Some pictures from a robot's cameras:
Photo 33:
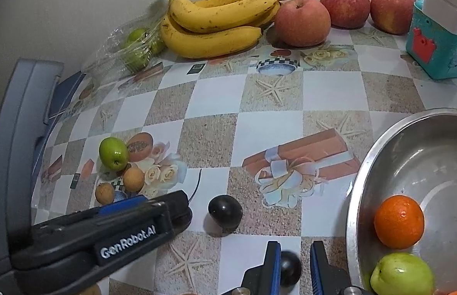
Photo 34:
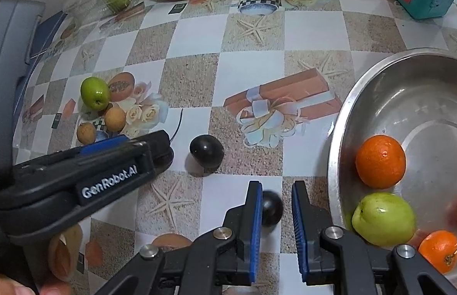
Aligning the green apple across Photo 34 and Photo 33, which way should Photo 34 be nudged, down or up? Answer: Down.
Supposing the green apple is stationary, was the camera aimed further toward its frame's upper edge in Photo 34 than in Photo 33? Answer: No.
